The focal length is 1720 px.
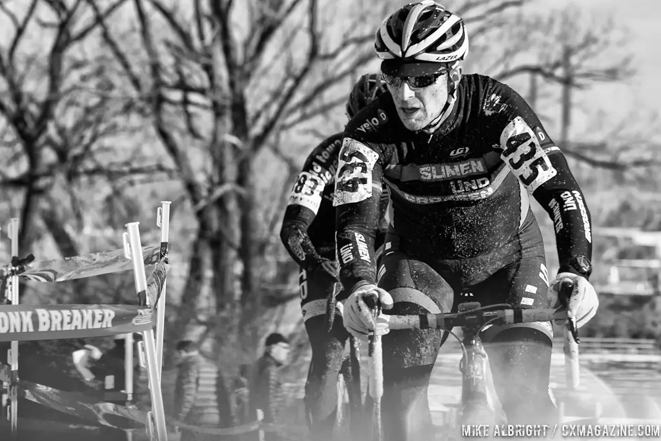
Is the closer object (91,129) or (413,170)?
(413,170)

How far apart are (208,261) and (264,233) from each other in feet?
12.4

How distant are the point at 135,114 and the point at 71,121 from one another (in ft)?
9.19

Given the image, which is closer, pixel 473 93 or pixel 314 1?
pixel 473 93

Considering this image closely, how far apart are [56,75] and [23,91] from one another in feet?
4.50

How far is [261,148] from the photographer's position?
108ft

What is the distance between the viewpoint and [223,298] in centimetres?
2630

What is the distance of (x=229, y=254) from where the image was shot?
3284cm

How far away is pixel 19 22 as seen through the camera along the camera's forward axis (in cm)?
3522

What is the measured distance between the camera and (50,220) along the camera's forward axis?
111 feet

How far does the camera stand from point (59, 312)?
7.72m

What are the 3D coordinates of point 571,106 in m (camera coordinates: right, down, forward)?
(4.97, -2.35, 35.37)

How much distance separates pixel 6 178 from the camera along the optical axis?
1404 inches

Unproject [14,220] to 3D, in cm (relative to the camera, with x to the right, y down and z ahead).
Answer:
(-189, 0, 1024)

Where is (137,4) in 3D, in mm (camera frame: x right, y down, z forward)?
(-3744, -4188, 33250)

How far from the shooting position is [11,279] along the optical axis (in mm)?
10477

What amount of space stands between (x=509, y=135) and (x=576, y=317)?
1304 millimetres

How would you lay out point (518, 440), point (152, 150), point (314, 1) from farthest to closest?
point (152, 150) > point (314, 1) > point (518, 440)

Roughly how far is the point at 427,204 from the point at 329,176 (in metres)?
2.81

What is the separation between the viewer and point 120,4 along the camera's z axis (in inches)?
1312

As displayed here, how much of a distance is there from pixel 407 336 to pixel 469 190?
95 cm

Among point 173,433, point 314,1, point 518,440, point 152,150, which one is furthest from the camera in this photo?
point 152,150

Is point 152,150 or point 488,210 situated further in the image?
point 152,150
